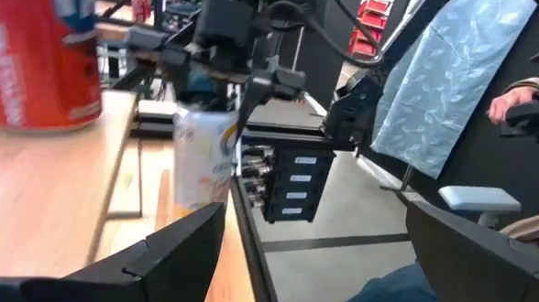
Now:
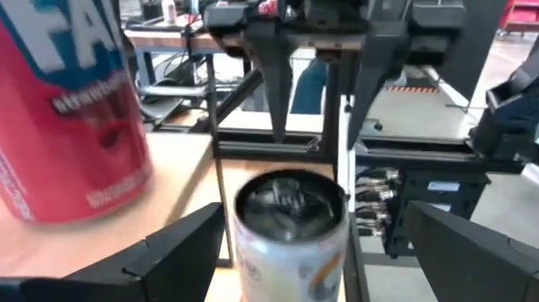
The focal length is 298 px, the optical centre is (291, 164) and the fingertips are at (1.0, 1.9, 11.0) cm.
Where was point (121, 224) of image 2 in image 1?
[84, 141]
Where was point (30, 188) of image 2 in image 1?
[32, 95]
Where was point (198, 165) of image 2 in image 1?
[129, 115]
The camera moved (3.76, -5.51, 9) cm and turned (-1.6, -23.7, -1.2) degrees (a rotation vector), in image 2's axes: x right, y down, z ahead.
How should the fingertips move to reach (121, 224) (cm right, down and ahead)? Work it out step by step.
Match in image 1: (84, 141)
Lens distortion: small
Corrected for the turn = (84, 141) rotated by (1.6, 23.7, 1.2) degrees = (233, 134)
Shift in x = 233 − 121 = 112 px
Pixels from centre = 233 − 291 = -58 px
Depth = (focal length × move right − pixels from centre × move ahead) ÷ shift = (298 × 3.76 − (-58) × 9) ÷ 112 = (1120.48 − (-522)) ÷ 112 = 1642.48 ÷ 112 = 14.7 cm
Right of the camera = (x − centre x) × depth ÷ focal length = (121 − 291) × 14.7 ÷ 298 = -8.4 cm
Down from the camera = (y − centre y) × depth ÷ focal length = (224 − 164) × 14.7 ÷ 298 = 3.0 cm
Offset = (right, down, depth) − fingertips = (-8.4, 3.0, 14.7) − (1.0, 1.9, 11.0) = (-9.4, 1.1, 3.7) cm
Would closing now pinch that exact spot? no
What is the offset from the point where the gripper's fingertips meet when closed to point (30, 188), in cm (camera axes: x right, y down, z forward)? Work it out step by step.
Match in image 1: (32, 95)
Lens distortion: small
Corrected for the turn = (32, 95) rotated by (1.6, 23.7, 1.2) degrees = (199, 98)
Shift in x = 199 − 30 = 169 px
Pixels from centre = 199 − 291 = -92 px
Depth = (focal length × move right − pixels from centre × move ahead) ÷ shift = (298 × 3.76 − (-92) × 9) ÷ 169 = (1120.48 − (-828)) ÷ 169 = 1948.48 ÷ 169 = 11.5 cm
Right of the camera = (x − centre x) × depth ÷ focal length = (30 − 291) × 11.5 ÷ 298 = -10.1 cm
Down from the camera = (y − centre y) × depth ÷ focal length = (188 − 164) × 11.5 ÷ 298 = 0.9 cm
Offset = (right, down, depth) − fingertips = (-10.1, 0.9, 11.5) − (1.0, 1.9, 11.0) = (-11.1, -1.0, 0.5) cm
Would closing now pinch that exact spot? no
